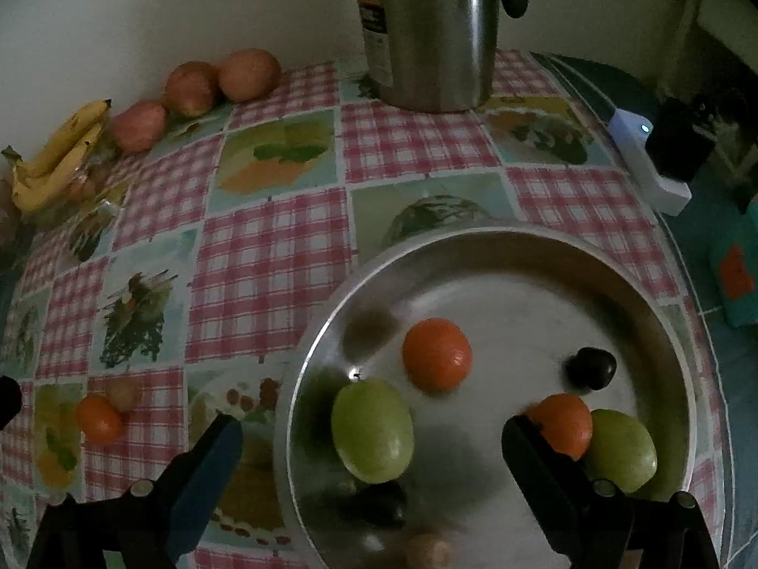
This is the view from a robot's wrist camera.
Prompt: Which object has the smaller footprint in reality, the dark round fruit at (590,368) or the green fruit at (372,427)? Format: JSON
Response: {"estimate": "dark round fruit"}

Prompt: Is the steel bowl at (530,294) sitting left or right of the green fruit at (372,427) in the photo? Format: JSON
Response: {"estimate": "right"}

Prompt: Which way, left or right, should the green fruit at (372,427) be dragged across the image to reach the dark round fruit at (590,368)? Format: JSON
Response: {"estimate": "right"}

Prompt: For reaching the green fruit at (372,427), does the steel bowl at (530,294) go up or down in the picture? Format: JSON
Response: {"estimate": "down"}

